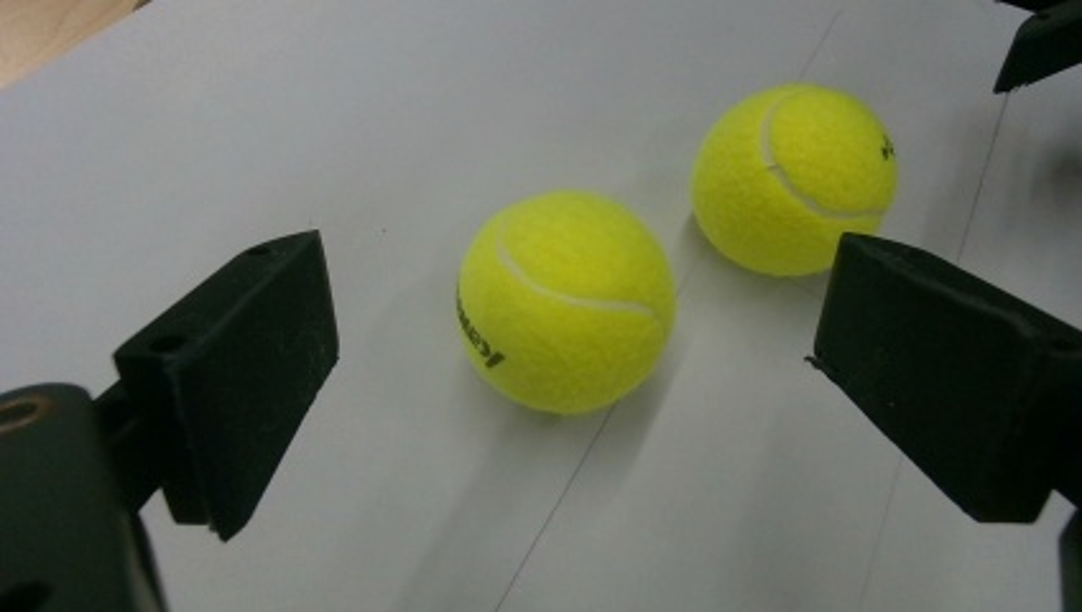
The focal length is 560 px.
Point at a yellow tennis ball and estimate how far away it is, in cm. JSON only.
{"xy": [565, 276], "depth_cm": 14.0}
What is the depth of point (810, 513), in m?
0.176
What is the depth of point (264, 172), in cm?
23.0
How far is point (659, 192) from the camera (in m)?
0.238
